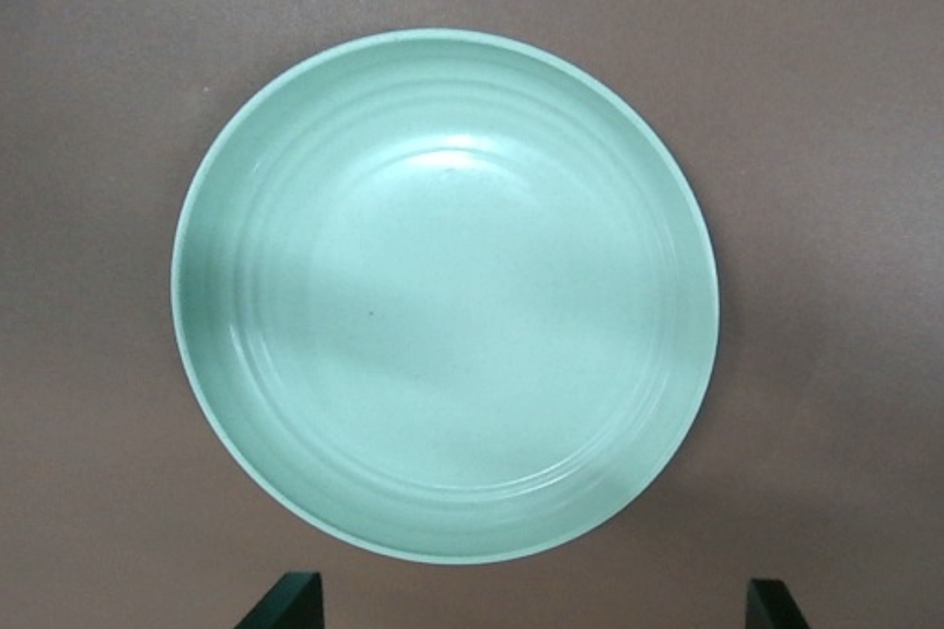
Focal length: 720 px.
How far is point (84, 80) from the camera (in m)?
0.263
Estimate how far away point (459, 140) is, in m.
0.267
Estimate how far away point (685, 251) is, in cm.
26.4
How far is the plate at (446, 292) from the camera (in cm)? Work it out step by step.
True size: about 19.7 cm
Edge pixels: (173, 295), (716, 295)
Apparent size = 716 - 173 = 543 px
Depth = focal length * true size / apparent size = 720 * 19.7 / 543 = 26.1 cm
